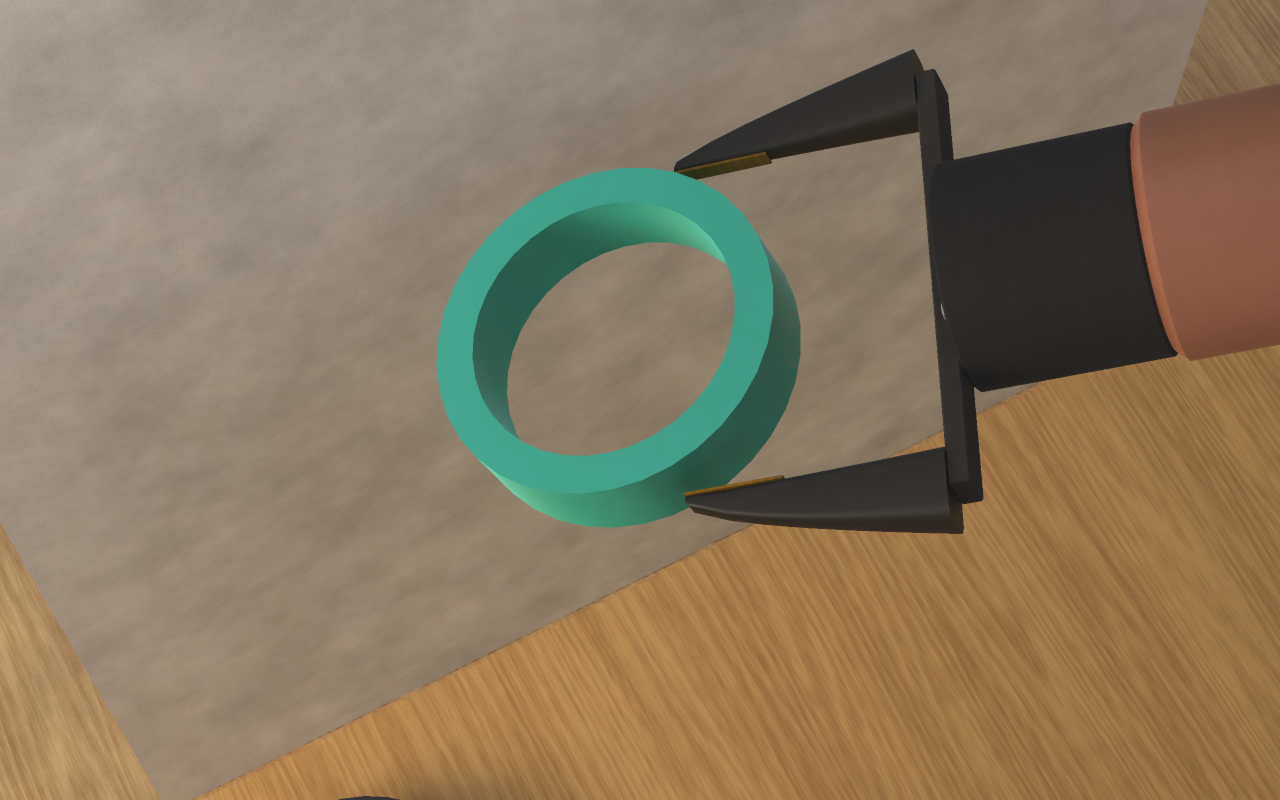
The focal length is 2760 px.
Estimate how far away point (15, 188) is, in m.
1.050
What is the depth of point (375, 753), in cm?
104.1
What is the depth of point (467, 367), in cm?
75.3
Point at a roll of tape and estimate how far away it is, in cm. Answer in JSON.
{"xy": [553, 253], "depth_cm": 77.4}
